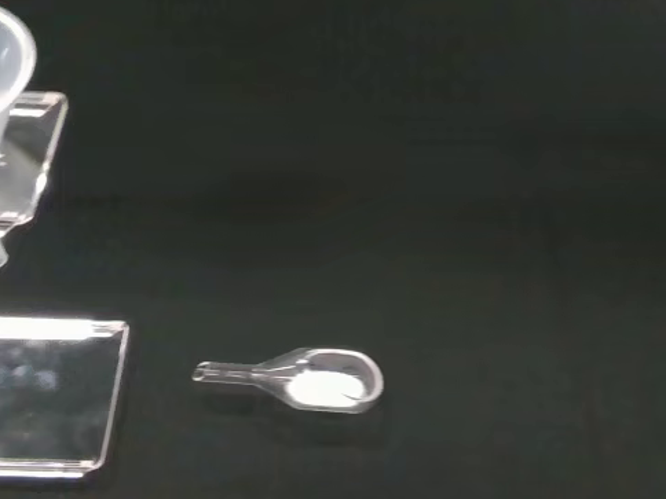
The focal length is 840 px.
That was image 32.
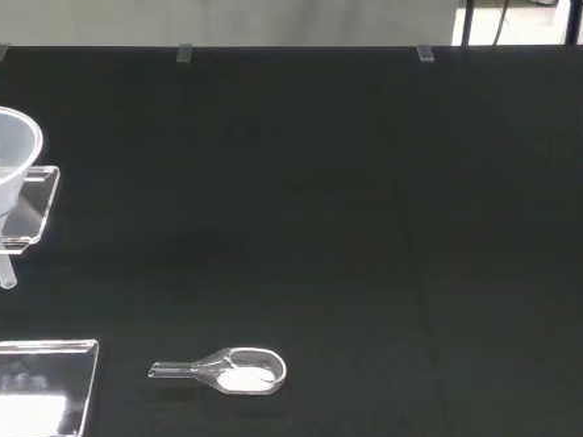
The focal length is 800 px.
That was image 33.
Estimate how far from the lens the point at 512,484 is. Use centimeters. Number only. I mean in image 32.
45.1
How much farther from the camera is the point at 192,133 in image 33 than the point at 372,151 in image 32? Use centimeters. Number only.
27.1
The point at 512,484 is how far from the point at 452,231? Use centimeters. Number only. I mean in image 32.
18.4
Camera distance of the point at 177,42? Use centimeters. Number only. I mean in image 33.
140.4
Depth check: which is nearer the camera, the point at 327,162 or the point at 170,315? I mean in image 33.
point at 170,315
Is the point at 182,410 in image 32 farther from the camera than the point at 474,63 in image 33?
Nope.
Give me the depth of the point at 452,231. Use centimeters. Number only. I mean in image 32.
57.2
